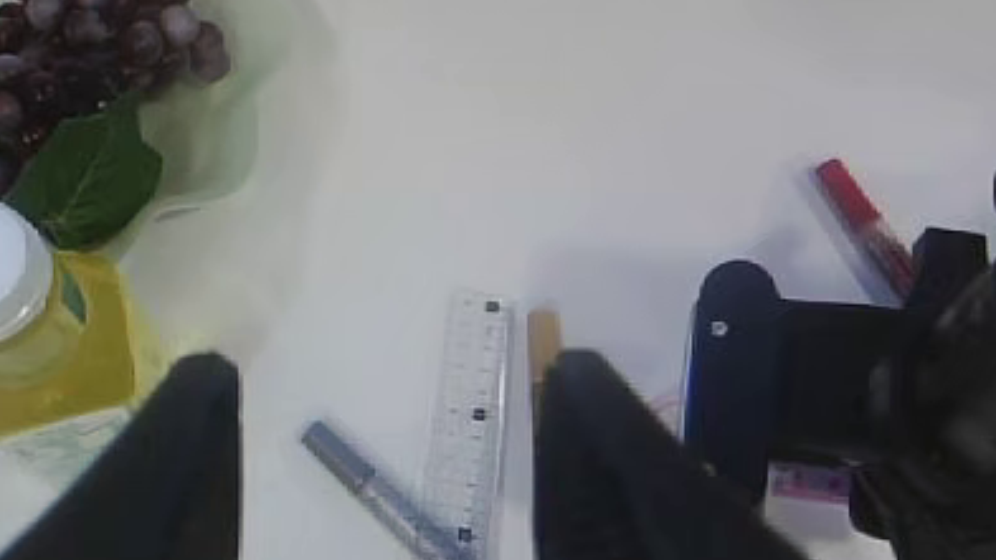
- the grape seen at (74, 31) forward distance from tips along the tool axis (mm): 413
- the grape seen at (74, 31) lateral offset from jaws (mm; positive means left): 131
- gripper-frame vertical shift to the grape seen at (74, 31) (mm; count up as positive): -89
